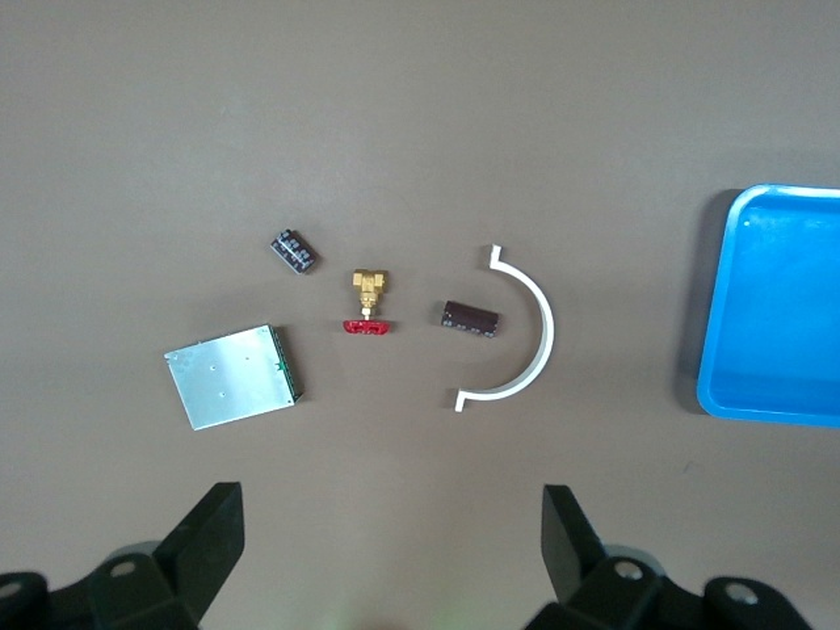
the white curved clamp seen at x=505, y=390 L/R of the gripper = right
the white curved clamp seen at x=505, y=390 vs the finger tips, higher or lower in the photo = higher
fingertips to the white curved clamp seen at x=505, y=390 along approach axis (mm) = 426
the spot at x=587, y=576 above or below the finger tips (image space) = below
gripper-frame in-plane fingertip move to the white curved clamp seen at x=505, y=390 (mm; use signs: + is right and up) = (105, -57)
